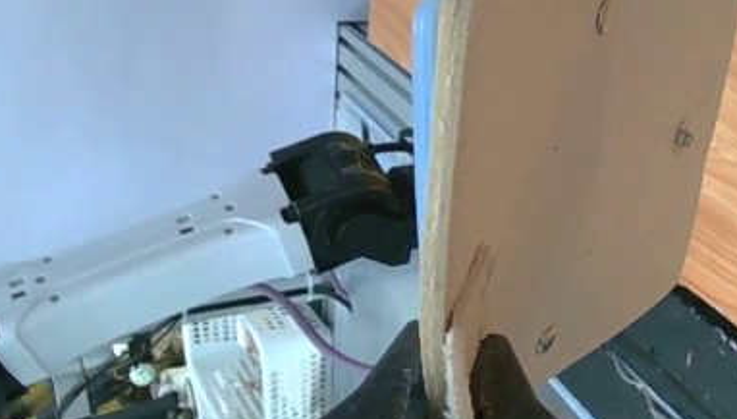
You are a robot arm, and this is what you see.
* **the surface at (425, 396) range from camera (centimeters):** 10.8
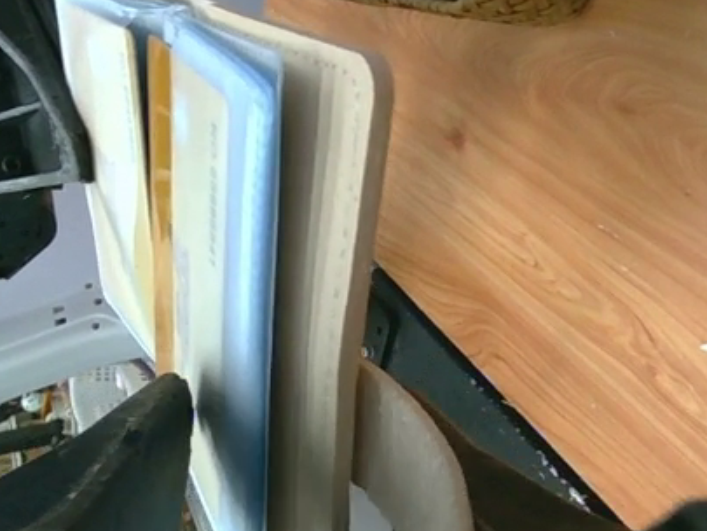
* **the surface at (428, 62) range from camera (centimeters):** 47.8
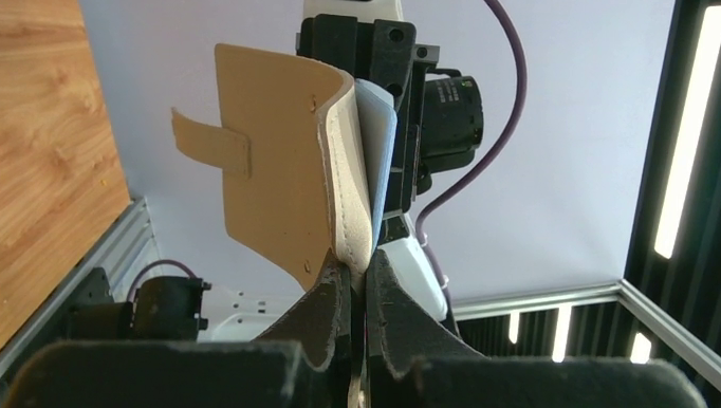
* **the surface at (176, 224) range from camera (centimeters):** 79.6
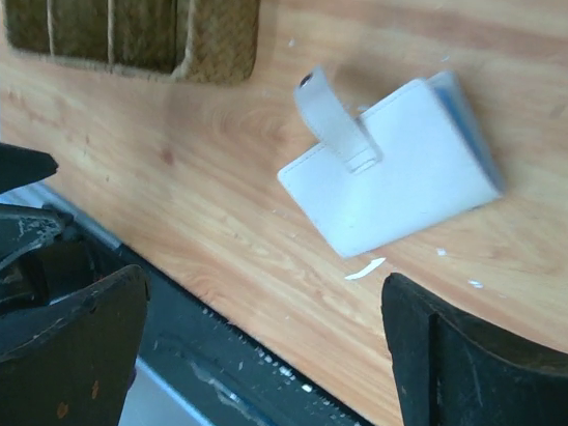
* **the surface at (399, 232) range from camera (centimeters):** 26.8
